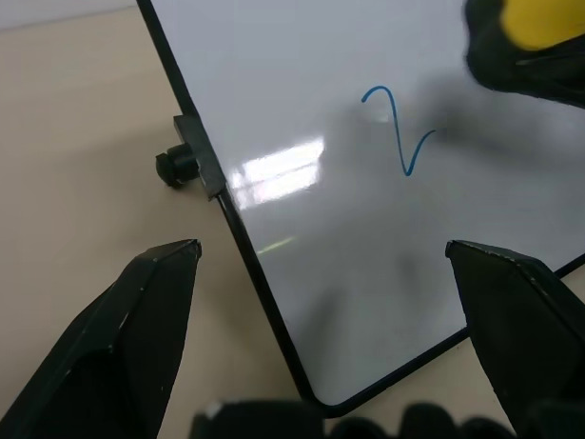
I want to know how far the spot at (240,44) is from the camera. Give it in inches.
6.1 inches.
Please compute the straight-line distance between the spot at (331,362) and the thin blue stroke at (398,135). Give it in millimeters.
103 millimeters.
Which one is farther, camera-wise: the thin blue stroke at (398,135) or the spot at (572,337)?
The thin blue stroke at (398,135).
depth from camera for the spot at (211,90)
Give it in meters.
0.149 meters.
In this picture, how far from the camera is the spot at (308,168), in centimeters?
15.7 centimeters.
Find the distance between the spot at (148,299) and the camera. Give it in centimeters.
7.0 centimeters.
